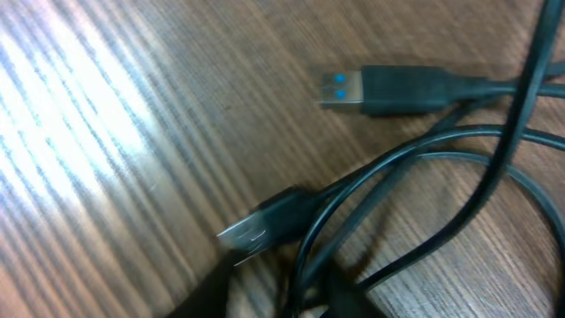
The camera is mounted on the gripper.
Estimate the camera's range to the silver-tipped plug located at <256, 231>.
Approximately 0.093 meters.

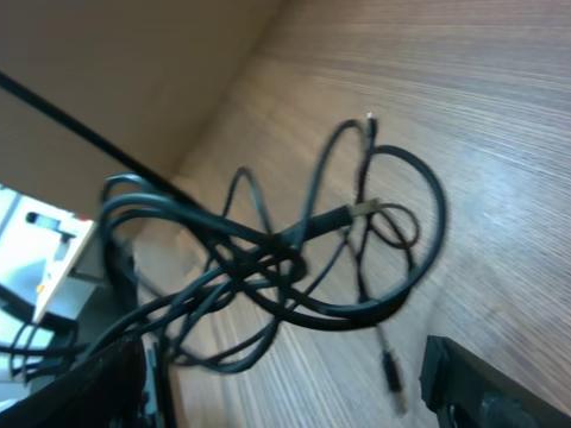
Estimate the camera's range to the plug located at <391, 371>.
Approximately 0.290 meters.

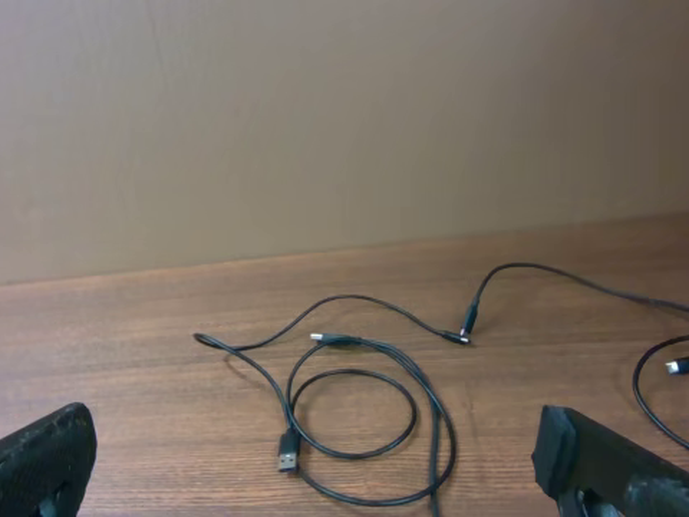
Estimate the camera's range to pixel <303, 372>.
Approximately 0.406 meters.

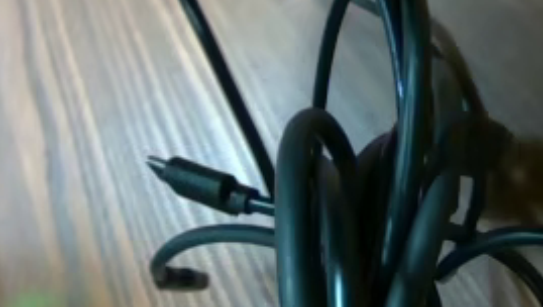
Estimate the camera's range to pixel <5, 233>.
Approximately 0.363 meters.

